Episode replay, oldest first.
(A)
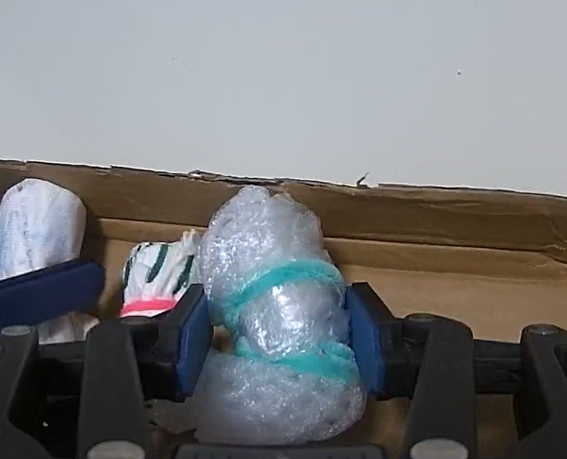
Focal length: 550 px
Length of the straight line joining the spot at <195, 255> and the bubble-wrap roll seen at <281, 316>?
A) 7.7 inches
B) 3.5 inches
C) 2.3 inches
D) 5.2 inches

C)

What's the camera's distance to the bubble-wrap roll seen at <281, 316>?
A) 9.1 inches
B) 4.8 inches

B)

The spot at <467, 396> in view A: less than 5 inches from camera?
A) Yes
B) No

A)

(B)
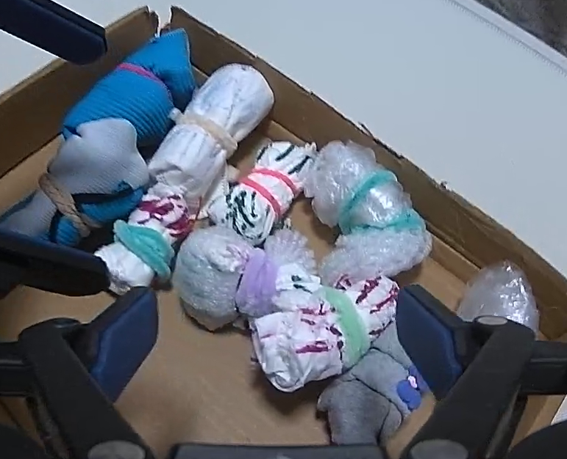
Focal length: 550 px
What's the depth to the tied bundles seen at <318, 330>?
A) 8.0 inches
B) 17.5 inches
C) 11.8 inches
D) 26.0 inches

A)

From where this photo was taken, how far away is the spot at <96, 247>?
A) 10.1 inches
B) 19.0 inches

A)

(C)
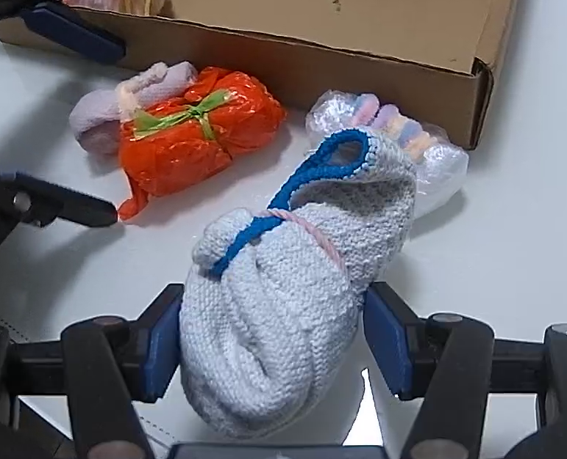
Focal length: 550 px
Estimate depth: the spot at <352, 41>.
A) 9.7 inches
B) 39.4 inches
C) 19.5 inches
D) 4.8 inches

A)

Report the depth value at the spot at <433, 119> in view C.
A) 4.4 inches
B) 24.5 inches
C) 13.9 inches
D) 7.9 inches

D)

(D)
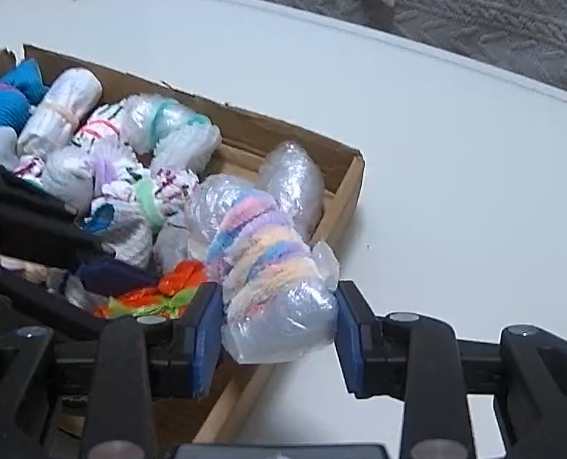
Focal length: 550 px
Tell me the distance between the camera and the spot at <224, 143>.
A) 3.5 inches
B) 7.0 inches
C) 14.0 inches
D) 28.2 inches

C)

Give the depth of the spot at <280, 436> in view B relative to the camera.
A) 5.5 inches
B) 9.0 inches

B)

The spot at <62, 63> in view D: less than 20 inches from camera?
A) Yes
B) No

A)

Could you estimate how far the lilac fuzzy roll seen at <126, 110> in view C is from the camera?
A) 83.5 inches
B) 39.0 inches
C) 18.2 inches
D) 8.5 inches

D)

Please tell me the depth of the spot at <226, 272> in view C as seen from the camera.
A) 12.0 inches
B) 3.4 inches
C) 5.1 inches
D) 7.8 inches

C)

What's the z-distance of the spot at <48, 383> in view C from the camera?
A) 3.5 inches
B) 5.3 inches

A)

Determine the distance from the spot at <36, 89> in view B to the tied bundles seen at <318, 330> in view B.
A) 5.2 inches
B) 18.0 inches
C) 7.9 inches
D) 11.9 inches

C)

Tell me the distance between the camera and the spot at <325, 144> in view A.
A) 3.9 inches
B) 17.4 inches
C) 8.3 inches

C)

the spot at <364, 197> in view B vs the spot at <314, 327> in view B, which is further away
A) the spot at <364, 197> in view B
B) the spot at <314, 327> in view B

A)

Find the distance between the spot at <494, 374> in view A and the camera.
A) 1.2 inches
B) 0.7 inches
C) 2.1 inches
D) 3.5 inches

D)

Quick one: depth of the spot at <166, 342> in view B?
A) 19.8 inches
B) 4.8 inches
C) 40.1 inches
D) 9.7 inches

D)

